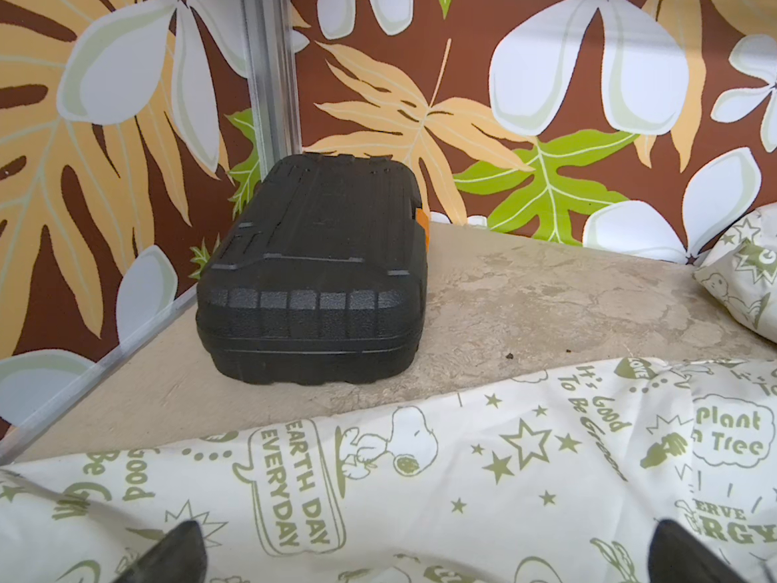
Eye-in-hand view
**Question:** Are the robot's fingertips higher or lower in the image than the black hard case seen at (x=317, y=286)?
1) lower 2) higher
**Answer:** 1) lower

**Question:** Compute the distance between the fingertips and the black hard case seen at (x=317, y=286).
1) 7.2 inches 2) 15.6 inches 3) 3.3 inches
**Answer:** 1) 7.2 inches

